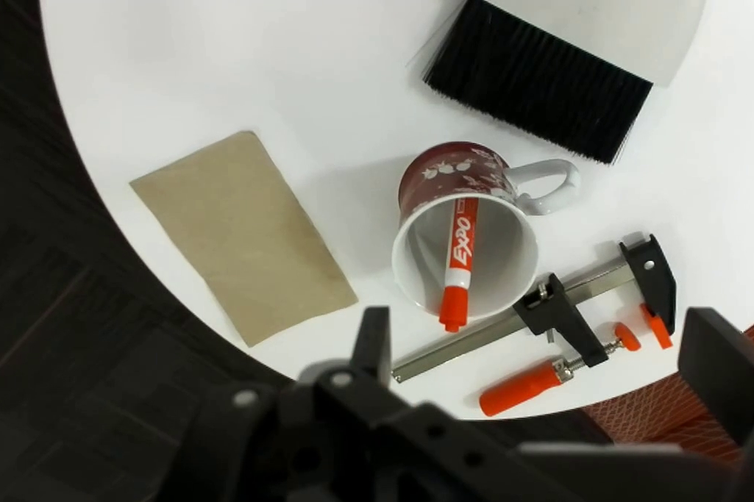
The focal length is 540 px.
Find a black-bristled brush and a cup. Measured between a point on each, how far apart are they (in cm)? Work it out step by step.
Black-bristled brush: pixel (507, 68), depth ≈ 34.3 cm
Cup: pixel (459, 170), depth ≈ 34.8 cm
Offset in the image plane ≈ 7.0 cm
Depth offset = 34.8 − 34.3 = 0.5 cm
Distance = √(offset in the image plane² + depth offset²) = √(7.0² + 0.5²) = 7.0 cm
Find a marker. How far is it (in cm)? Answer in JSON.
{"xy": [452, 314], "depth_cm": 35.3}
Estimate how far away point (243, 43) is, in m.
0.344
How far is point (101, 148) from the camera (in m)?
0.378
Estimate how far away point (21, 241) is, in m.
1.221
